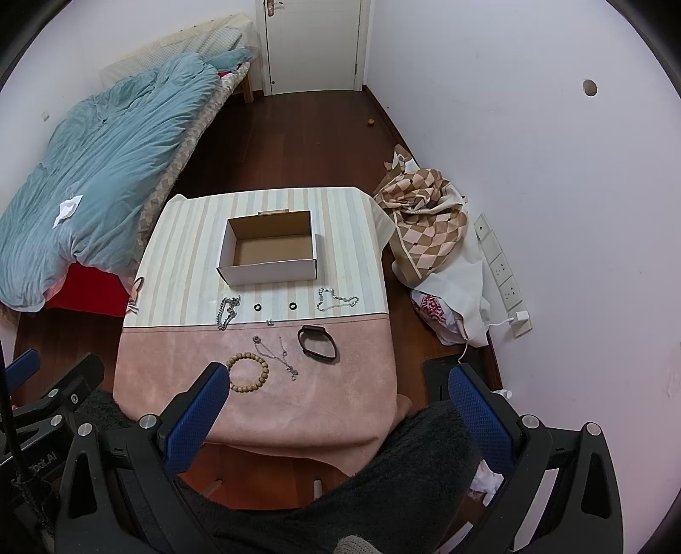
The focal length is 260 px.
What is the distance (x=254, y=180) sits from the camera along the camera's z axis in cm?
131.3

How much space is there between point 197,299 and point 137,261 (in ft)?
0.977

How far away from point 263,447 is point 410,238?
80.0cm

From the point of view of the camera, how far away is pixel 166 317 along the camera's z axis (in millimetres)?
461

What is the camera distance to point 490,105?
0.610 metres

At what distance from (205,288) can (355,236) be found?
0.341 m

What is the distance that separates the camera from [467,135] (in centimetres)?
79.9

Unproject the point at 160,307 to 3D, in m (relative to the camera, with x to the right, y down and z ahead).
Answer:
(-0.381, 0.038, 0.470)

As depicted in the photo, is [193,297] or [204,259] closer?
[193,297]

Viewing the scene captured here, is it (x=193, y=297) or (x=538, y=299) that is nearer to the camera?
(x=193, y=297)

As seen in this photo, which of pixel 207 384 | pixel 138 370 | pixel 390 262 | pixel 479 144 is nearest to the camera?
pixel 207 384

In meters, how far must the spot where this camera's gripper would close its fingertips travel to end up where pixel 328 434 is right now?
0.324

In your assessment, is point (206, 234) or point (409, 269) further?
point (409, 269)

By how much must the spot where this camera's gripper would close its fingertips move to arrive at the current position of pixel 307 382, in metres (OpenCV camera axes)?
(-0.052, 0.119, 0.295)

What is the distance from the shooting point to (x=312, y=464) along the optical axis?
27.79 inches

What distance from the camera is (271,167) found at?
4.508ft

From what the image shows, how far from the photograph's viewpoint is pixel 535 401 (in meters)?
0.583

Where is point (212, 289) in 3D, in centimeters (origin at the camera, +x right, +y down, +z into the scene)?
(-25.9, -0.2, 49.7)

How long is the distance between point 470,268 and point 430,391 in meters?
0.458

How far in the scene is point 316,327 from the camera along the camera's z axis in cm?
45.0

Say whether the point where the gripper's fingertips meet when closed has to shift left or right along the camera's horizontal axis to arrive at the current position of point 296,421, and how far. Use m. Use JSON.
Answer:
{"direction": "left", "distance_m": 0.069}

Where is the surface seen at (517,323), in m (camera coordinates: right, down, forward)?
(0.550, 0.103, 0.668)

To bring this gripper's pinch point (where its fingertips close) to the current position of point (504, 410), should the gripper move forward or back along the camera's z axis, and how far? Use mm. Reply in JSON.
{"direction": "back", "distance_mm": 58}

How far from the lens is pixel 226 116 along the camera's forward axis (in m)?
1.741

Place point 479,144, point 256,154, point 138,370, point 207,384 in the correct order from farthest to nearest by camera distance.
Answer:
point 256,154, point 479,144, point 138,370, point 207,384

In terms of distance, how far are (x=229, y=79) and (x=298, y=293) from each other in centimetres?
163.5

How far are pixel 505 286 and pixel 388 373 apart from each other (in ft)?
1.905
